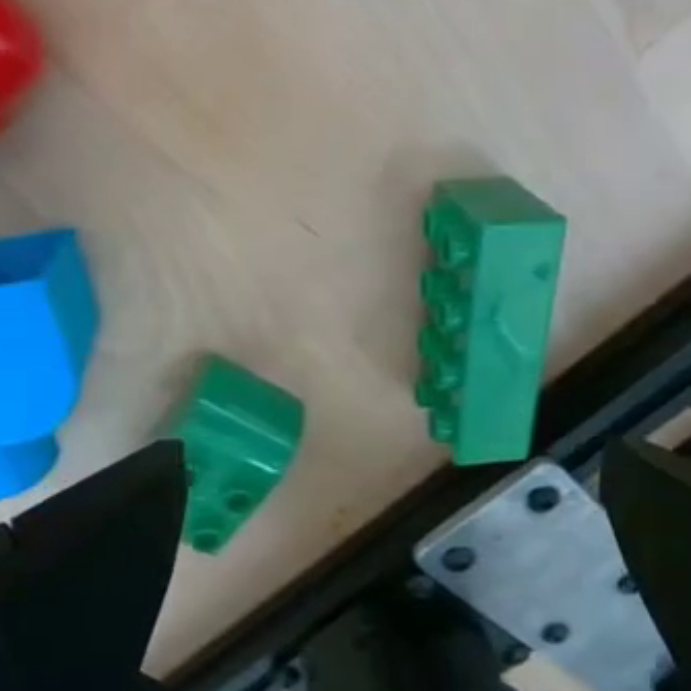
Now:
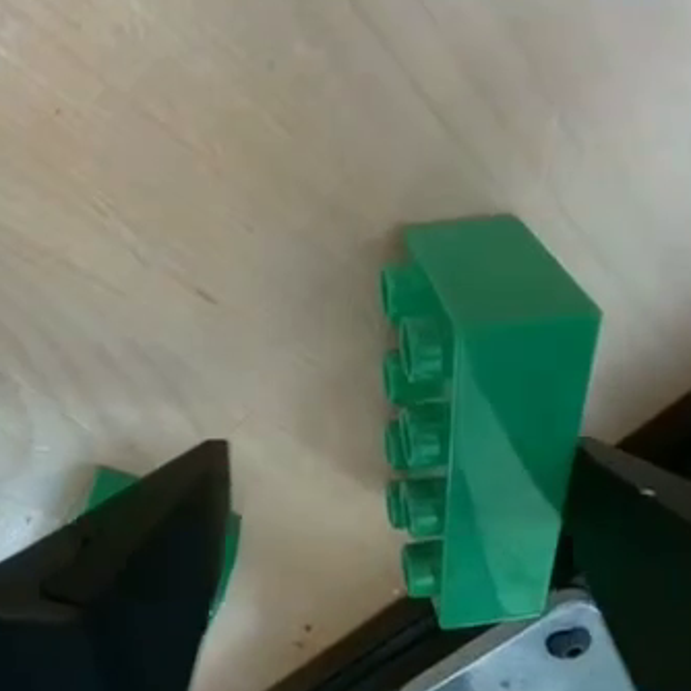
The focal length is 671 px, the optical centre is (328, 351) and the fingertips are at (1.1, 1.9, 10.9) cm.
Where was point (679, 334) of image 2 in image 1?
[621, 276]
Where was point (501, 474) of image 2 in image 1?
[503, 338]
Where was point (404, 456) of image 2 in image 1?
[438, 328]
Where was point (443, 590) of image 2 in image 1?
[460, 433]
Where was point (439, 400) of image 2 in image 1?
[462, 289]
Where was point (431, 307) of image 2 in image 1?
[459, 219]
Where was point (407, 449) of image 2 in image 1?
[441, 322]
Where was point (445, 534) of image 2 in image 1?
[464, 388]
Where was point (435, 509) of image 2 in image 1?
[457, 370]
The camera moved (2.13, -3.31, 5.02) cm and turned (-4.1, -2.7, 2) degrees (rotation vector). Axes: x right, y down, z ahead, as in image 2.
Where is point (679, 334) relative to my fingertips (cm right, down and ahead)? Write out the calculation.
Same point in image 1: (621, 276)
Lens distortion: small
Without the rotation = (621, 276) rotated by (4.1, 2.7, -2) degrees = (659, 214)
Parallax in y = 214 - 334 = -120 px
Pixels from centre = 214 - 351 = -137 px
Depth = (focal length · move down - pixels from centre · move ahead) / parallax = (671 · (-3.31) - (-137) · 5.02) / (-120) = (-2221.01 - (-687.74)) / (-120) = -1533.27 / (-120) = 12.8 cm
Right of the camera = (x - centre x) · depth / focal length = (679 - 328) · 12.8 / 671 = 6.7 cm
Down from the camera = (y - centre y) · depth / focal length = (334 - 351) · 12.8 / 671 = -0.3 cm
Offset = (right, down, depth) - fingertips = (6.7, -0.3, 12.8) - (1.1, 1.9, 10.9) = (5.6, -2.2, 1.9) cm
If I closed now, would that point be between the fingertips? no
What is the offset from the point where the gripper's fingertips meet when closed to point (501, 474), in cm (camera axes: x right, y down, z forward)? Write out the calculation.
Same point in image 1: (503, 338)
Lens distortion: small
Without the rotation = (503, 338) rotated by (4.1, 2.7, -2) degrees = (537, 283)
Parallax in y = 283 - 474 = -191 px
Pixels from centre = 283 - 351 = -68 px
Depth = (focal length · move down - pixels from centre · move ahead) / parallax = (671 · (-3.31) - (-68) · 5.02) / (-191) = (-2221.01 - (-341.36)) / (-191) = -1879.65 / (-191) = 9.8 cm
Right of the camera = (x - centre x) · depth / focal length = (501 - 328) · 9.8 / 671 = 2.5 cm
Down from the camera = (y - centre y) · depth / focal length = (474 - 351) · 9.8 / 671 = 1.8 cm
Offset = (right, down, depth) - fingertips = (2.5, 1.8, 9.8) - (1.1, 1.9, 10.9) = (1.4, -0.1, -1.1) cm
If I closed now, would that point be between the fingertips? yes
